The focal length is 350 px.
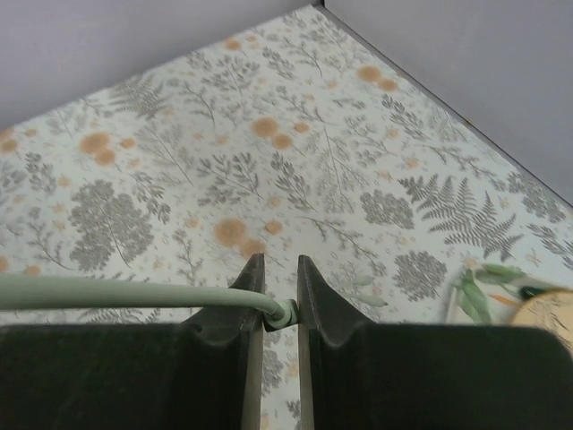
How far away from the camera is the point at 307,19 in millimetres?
673

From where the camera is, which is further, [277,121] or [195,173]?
[277,121]

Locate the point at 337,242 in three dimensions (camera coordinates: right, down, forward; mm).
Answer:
(62, 28, 425)

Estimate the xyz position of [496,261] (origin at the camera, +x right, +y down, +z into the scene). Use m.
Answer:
(0.240, 0.048, 0.399)

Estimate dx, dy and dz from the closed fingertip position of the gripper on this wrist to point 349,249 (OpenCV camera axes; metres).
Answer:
(0.076, 0.017, 0.270)

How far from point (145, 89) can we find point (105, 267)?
0.329 metres

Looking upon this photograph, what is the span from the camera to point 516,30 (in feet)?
1.356

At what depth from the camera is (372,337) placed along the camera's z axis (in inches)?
1.36

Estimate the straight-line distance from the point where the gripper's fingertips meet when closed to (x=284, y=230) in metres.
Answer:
0.288

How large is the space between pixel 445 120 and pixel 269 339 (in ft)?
1.306

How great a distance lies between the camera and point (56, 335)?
3.3 centimetres

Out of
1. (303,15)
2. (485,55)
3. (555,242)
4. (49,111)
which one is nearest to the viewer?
(555,242)

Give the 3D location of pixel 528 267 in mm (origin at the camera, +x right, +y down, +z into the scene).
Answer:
(273, 55, 393)

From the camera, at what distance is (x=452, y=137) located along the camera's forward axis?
0.497 m

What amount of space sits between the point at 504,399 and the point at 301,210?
0.422 metres

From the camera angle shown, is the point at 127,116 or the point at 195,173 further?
the point at 127,116

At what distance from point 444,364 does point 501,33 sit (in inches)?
20.83

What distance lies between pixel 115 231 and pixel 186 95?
0.261 meters

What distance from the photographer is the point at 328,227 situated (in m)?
0.436

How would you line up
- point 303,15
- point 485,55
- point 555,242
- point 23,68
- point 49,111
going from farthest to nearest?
point 303,15 > point 49,111 > point 23,68 > point 485,55 > point 555,242

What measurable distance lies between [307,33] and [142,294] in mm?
684

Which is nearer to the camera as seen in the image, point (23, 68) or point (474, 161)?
point (474, 161)

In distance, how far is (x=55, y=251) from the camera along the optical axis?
17.50 inches

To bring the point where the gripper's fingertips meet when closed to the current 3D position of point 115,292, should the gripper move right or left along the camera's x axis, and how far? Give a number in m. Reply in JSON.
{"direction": "left", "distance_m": 0.031}

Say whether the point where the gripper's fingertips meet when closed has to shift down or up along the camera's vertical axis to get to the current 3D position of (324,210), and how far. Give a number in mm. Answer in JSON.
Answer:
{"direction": "up", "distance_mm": 30}

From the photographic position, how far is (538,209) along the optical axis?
0.430 meters

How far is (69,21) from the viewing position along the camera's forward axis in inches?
21.35
